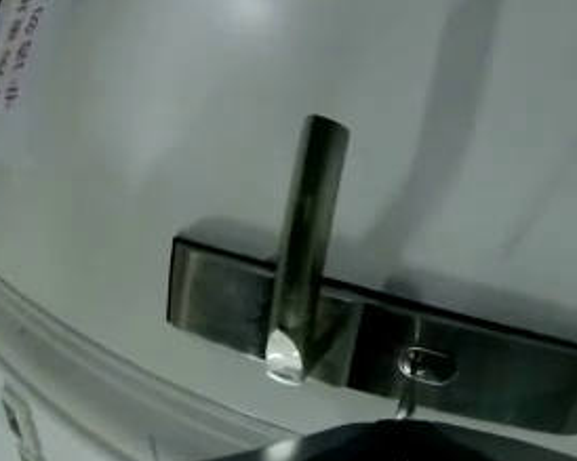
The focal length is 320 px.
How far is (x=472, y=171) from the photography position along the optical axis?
169 mm

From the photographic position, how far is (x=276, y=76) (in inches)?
8.72

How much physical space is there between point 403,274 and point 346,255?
1.54 inches

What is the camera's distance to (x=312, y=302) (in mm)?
154

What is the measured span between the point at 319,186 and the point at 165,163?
6.57 inches

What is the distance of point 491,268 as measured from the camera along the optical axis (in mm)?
165

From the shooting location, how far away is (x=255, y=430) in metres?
0.241

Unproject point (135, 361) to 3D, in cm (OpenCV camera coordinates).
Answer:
(-15.0, 11.5, 29.4)

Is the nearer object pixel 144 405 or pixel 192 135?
pixel 192 135

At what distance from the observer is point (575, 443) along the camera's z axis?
5.33 inches

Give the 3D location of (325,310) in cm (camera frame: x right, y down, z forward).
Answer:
(2.2, 5.1, 20.1)

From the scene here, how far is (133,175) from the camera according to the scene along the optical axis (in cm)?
27.9

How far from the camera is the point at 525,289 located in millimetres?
155

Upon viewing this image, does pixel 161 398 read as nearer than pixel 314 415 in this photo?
No

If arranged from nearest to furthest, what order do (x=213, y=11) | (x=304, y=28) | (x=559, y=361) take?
(x=559, y=361), (x=304, y=28), (x=213, y=11)

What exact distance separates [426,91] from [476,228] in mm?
92

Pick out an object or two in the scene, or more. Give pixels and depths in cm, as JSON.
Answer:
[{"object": "handle", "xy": [306, 241], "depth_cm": 14.4}, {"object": "keyhole", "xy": [422, 365], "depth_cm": 17.6}]

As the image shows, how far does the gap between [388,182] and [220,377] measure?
0.201m
